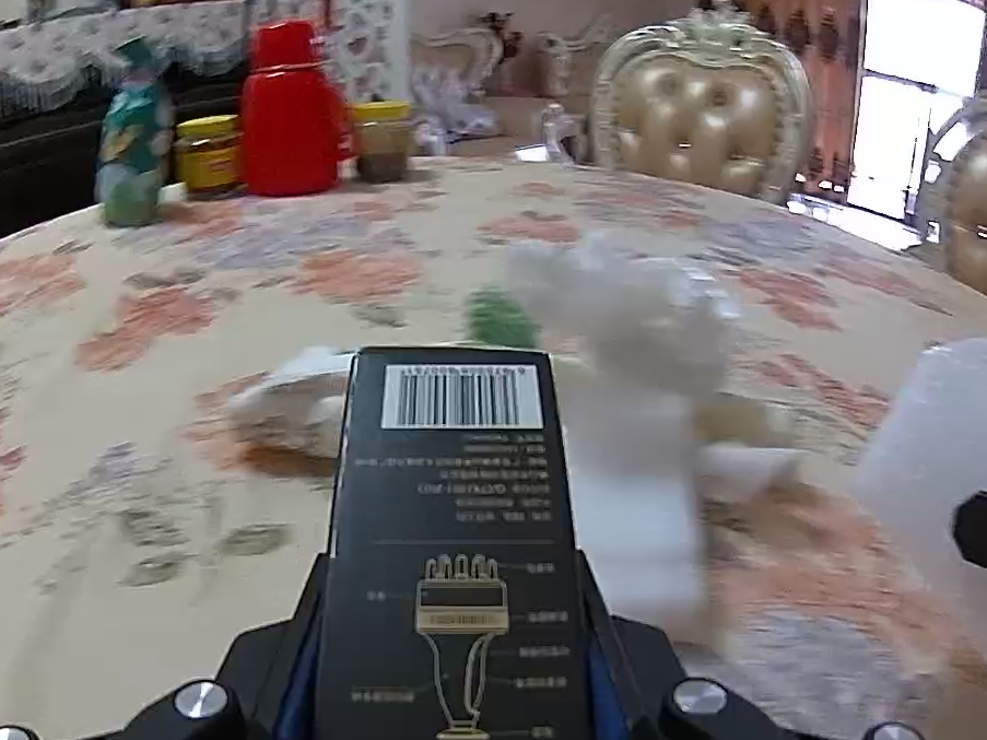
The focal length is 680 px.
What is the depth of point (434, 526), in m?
0.103
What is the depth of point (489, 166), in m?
1.027
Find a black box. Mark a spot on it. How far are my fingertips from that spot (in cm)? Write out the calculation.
Where the fingertips would meet: at (452, 584), depth ≈ 13.1 cm
Black box: at (451, 682), depth ≈ 8.6 cm
Ahead = object depth - fingertip depth = 8.6 - 13.1 = -4.5 cm
Right of the fingertips ≈ 0.0 cm
Down from the fingertips ≈ 0.2 cm
Straight-line distance = √(ahead² + right² + down²) = √((-4.5)² + 0.0² + 0.2²) = 4.5 cm
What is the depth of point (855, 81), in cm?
415.3
